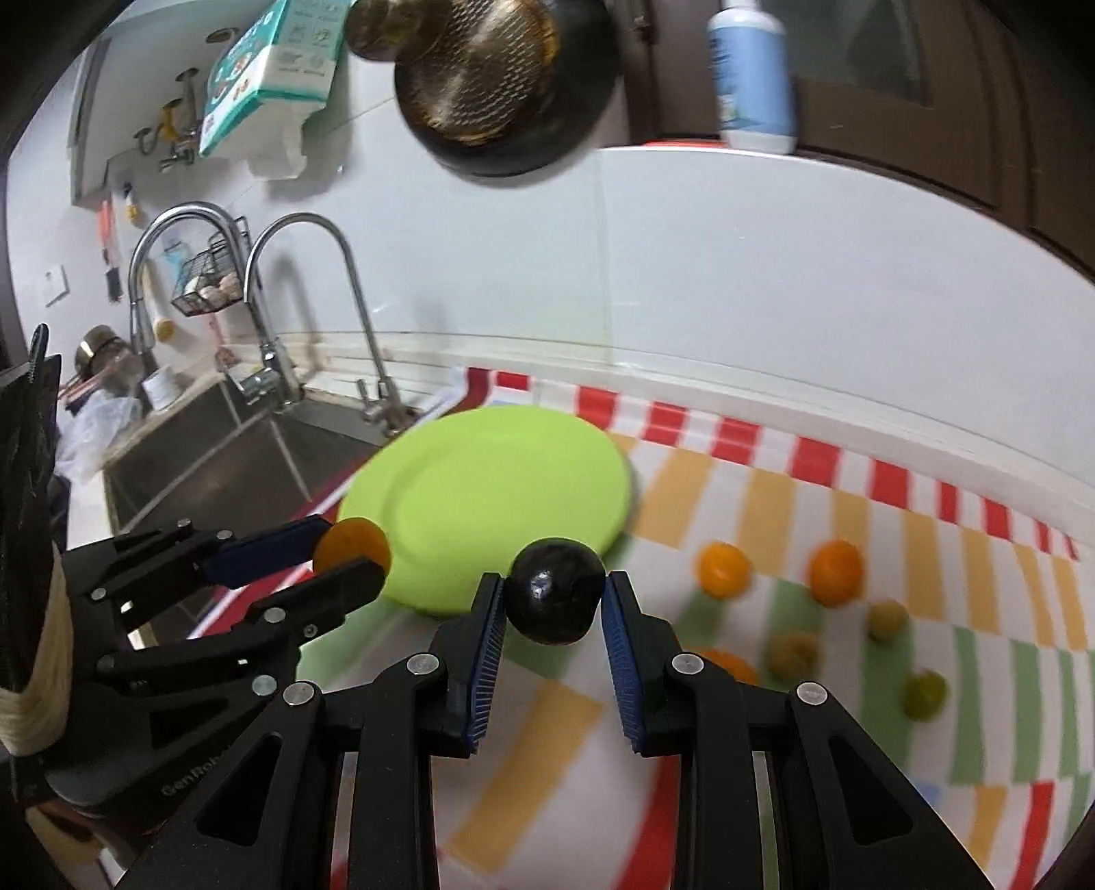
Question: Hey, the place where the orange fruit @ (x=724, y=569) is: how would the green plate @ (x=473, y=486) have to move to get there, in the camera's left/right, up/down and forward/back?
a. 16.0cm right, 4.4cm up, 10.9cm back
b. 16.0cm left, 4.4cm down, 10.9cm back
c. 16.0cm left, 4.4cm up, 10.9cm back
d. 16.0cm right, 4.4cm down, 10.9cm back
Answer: d. 16.0cm right, 4.4cm down, 10.9cm back

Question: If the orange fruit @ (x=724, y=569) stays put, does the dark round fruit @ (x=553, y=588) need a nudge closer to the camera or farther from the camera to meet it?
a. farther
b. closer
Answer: a. farther

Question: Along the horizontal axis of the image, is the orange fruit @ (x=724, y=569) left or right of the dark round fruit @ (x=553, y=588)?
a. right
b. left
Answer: a. right

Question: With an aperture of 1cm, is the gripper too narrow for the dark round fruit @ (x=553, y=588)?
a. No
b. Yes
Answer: b. Yes

